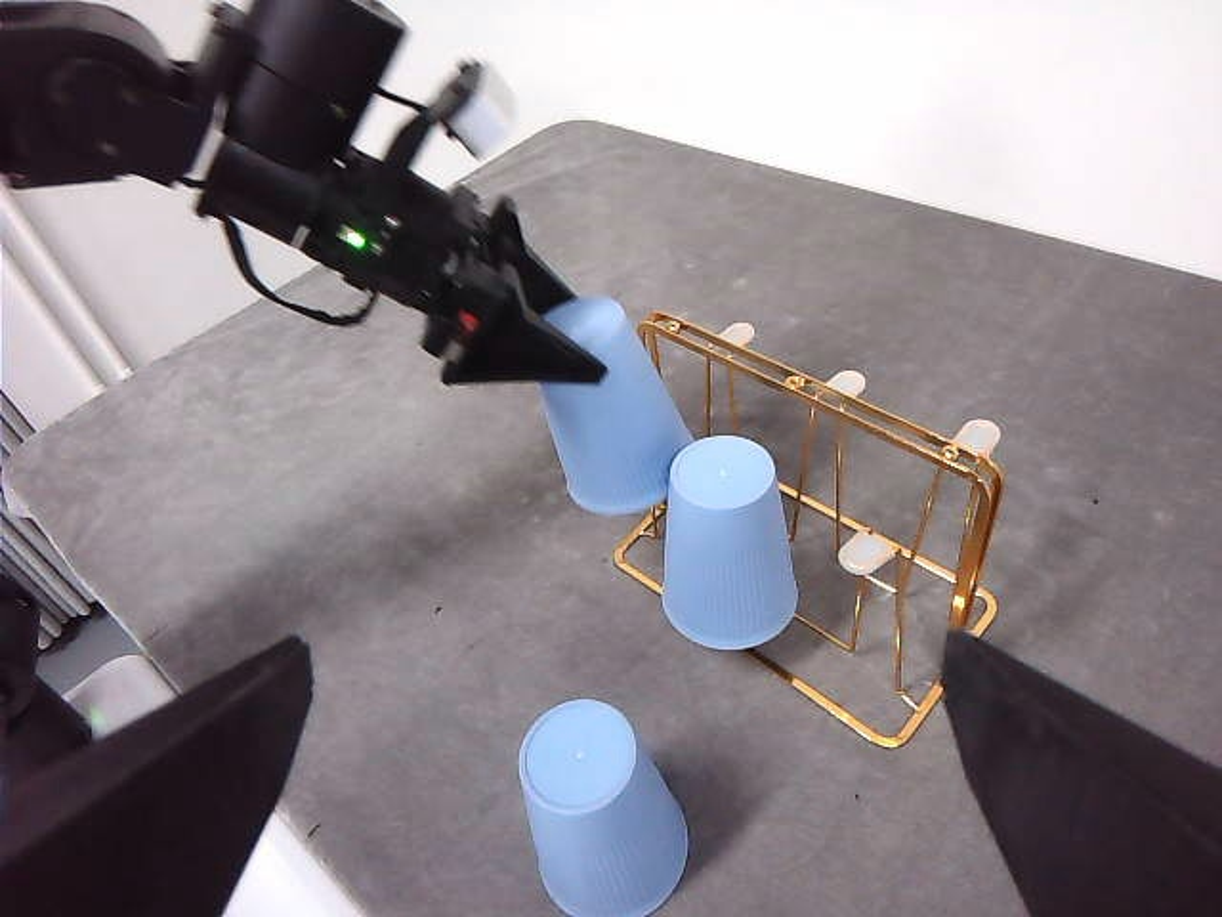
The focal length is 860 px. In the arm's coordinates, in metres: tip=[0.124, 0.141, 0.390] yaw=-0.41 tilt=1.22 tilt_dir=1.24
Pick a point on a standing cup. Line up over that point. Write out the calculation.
Standing cup: at (600, 810)
Spot straight below the gripper: below the image
Gap right in the image ≈ -0.056 m
Gap up in the image ≈ 0.090 m
Image right, in the arm's axes = (cos(yaw), sin(yaw)) = (cos(-0.41), sin(-0.41)) = (0.917, -0.399)
Image up, in the arm's axes = (-sin(yaw), cos(yaw)) = (0.399, 0.917)
Move = gap right * image right + gap up * image up = -0.056 * (0.917, -0.399) + 0.090 * (0.399, 0.917) = (-0.015, 0.105) m
New position = tip + move = (0.124, 0.141) + (-0.015, 0.105) = (0.109, 0.246) m
Length of the move = sqrt((-0.015)^2 + 0.105^2) = 0.106 m
Lined up to begin with (within 0.02 m)? 0.106 >= 0.02, so no
